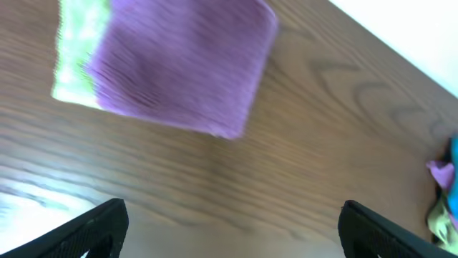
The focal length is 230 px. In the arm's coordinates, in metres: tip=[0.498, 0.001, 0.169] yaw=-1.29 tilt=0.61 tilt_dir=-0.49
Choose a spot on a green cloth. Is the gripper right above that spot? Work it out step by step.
Green cloth: at (84, 13)
Spot straight below the gripper: (159, 155)
Error right in the picture ~ -0.065 m
Error up in the picture ~ 0.124 m
Picture right, in the arm's axes = (cos(yaw), sin(yaw)) = (cos(-1.29), sin(-1.29)) = (0.277, -0.961)
Picture up, in the arm's axes = (-sin(yaw), cos(yaw)) = (0.961, 0.277)
Move = error right * picture right + error up * picture up = -0.065 * (0.277, -0.961) + 0.124 * (0.961, 0.277) = (0.101, 0.097) m
Goal = tip + move = (0.498, 0.001) + (0.101, 0.097) = (0.599, 0.098) m
Length of the move = sqrt(0.101**2 + 0.097**2) = 0.140 m
Lined up (within 0.02 m)? 0.140 >= 0.02, so no
